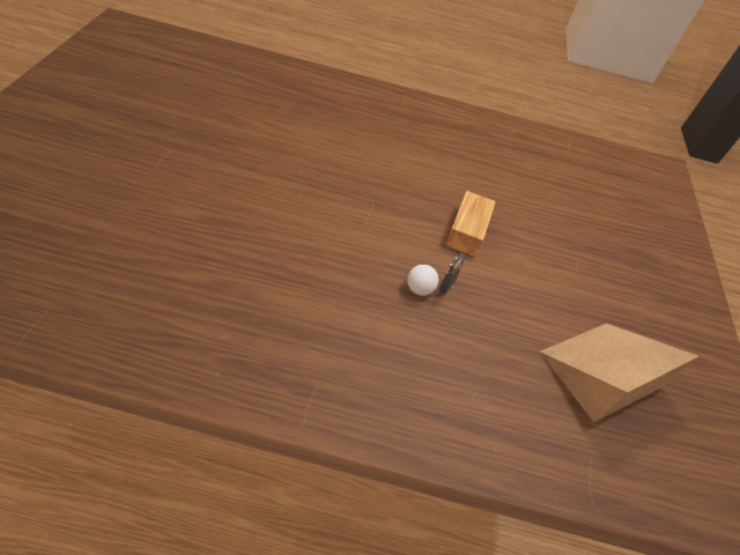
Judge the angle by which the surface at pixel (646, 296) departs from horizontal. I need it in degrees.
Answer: 0
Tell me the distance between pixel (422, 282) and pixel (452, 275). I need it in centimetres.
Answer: 3.7
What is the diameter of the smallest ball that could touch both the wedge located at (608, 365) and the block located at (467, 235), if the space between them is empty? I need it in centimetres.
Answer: 15.5
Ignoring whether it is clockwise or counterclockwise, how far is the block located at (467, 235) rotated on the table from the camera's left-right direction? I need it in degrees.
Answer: 70
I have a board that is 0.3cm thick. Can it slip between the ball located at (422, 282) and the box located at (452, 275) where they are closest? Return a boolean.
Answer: True
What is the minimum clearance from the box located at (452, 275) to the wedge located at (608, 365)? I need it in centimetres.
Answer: 13.2
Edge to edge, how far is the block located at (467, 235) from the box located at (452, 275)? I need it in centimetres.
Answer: 5.6
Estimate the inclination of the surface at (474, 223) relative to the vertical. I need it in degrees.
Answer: 90
